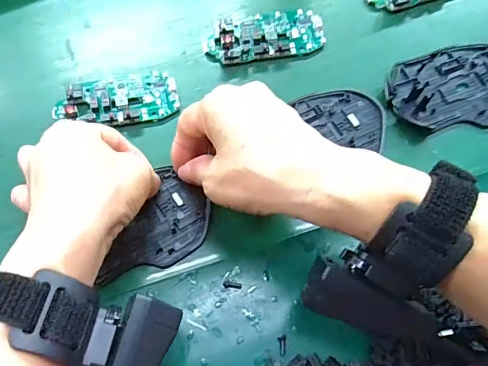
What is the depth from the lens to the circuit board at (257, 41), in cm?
35.3
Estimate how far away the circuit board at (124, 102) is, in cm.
33.3
